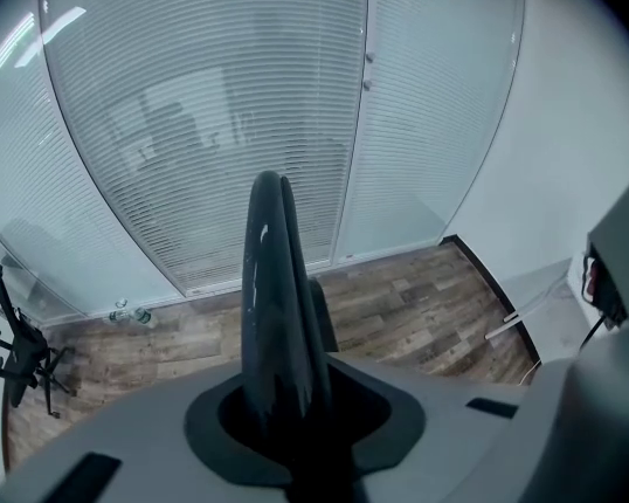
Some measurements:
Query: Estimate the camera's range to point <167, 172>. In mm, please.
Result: 565 millimeters
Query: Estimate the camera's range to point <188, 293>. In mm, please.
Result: 1080 millimeters
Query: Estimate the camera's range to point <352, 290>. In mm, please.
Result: 1250 millimeters
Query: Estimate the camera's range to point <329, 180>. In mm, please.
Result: 874 millimeters
